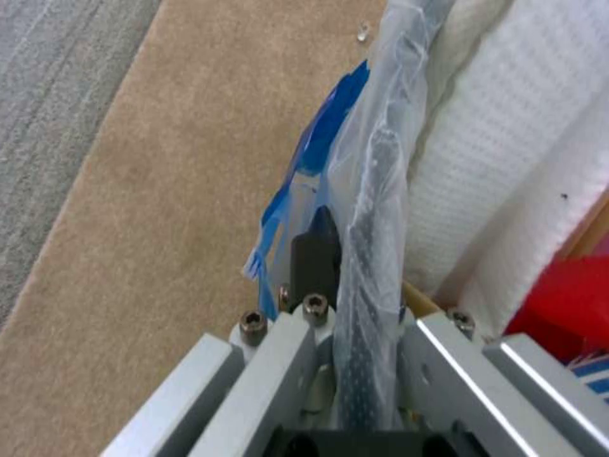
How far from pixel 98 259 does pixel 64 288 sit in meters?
0.044

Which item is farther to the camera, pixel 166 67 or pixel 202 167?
pixel 166 67

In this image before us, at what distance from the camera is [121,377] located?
14.12 inches

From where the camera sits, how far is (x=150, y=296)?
15.50 inches

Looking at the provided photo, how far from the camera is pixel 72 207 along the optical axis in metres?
0.416

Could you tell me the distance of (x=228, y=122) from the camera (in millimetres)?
498

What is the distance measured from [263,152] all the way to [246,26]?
0.710 ft

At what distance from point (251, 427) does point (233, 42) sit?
58.5 cm

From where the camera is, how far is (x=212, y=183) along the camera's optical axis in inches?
18.08

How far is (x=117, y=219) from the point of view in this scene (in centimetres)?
42.1

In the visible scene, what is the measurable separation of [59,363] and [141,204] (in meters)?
0.172

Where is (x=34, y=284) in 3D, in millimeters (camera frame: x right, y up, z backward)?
(-336, -49, -378)

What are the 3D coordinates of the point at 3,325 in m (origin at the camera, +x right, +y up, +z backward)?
(-0.360, -0.084, -0.364)

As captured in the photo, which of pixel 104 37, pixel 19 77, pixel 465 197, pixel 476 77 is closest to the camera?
pixel 476 77

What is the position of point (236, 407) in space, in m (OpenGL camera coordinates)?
(-0.014, -0.028, -0.064)

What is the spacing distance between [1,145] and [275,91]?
15.88 inches

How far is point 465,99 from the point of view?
11.3cm

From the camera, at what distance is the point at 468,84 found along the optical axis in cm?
11.0

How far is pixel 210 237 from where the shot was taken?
1.414ft

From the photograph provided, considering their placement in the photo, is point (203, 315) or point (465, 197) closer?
point (465, 197)

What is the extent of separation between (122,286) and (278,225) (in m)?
0.320

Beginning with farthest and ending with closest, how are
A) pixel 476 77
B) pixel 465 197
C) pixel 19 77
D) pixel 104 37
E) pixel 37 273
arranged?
pixel 104 37, pixel 19 77, pixel 37 273, pixel 465 197, pixel 476 77

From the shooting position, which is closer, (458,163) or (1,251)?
(458,163)
